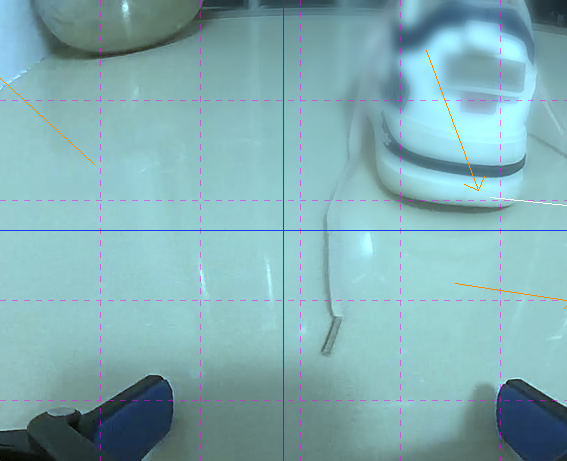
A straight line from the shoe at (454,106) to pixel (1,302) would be 0.221 metres long.
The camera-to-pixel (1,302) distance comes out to 0.198 metres.
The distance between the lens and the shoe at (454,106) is 0.208 metres.
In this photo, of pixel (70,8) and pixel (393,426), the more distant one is pixel (70,8).
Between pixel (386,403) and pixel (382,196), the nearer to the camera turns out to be pixel (386,403).
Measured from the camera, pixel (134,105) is 0.385 metres away.
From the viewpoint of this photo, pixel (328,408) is 0.150 metres away.
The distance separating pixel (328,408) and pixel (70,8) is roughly 0.498 metres.
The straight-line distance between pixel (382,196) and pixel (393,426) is 0.135 metres.
